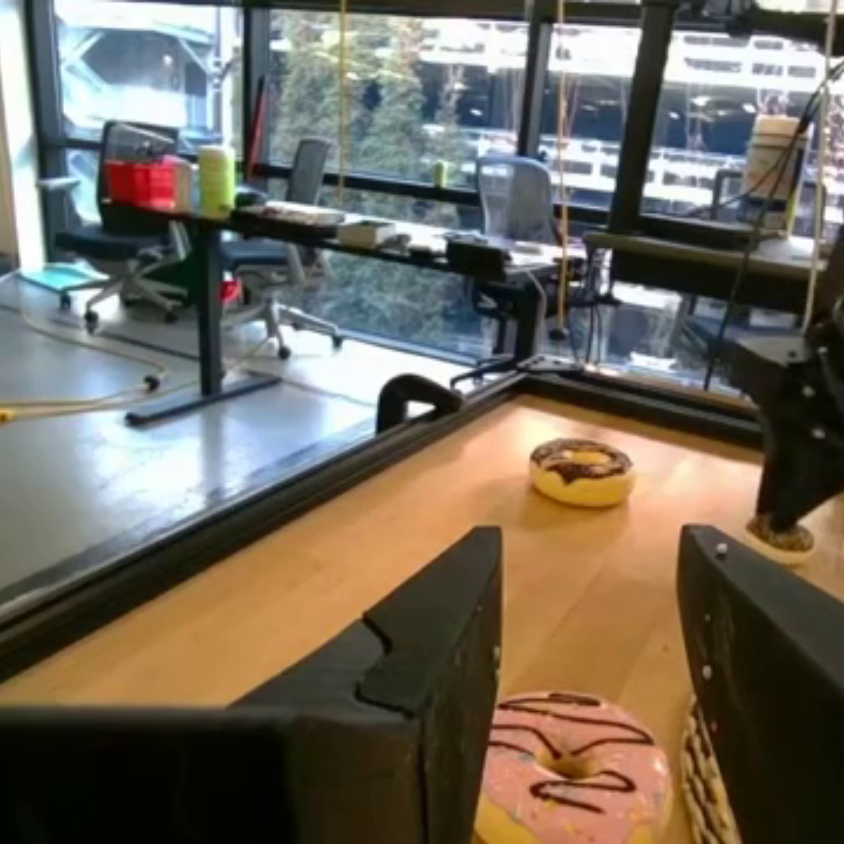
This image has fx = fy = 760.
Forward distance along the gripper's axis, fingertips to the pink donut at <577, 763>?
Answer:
0.136 metres
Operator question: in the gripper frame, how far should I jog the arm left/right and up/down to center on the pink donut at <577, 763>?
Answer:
right 0.014 metres and down 0.167 metres
